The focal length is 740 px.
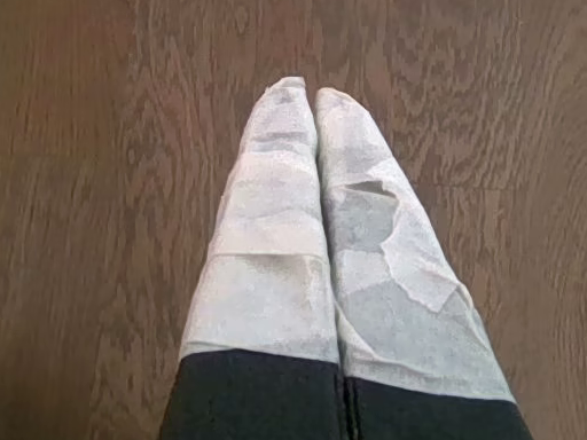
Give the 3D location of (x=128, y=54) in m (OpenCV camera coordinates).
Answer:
(-0.166, -0.166, 0.714)

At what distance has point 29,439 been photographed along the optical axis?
65.8 centimetres

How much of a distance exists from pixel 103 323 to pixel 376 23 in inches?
15.67

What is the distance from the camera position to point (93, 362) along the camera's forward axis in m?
0.67

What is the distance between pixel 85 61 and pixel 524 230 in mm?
461

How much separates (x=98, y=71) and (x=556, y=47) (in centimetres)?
46.6

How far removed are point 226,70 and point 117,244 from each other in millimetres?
201

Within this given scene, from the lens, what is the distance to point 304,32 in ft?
2.40

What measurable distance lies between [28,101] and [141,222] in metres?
0.17

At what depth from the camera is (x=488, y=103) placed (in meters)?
0.74

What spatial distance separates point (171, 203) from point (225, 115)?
0.332ft

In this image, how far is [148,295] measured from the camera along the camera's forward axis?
2.246 ft

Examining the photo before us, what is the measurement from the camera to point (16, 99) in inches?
27.48

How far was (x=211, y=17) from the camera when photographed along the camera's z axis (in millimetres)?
727

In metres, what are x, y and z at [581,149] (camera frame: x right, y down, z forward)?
(0.283, -0.072, 0.747)

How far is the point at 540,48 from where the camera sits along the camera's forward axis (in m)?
0.75

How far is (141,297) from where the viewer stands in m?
0.68

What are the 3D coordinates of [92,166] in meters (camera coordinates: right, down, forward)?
(-0.196, -0.052, 0.696)
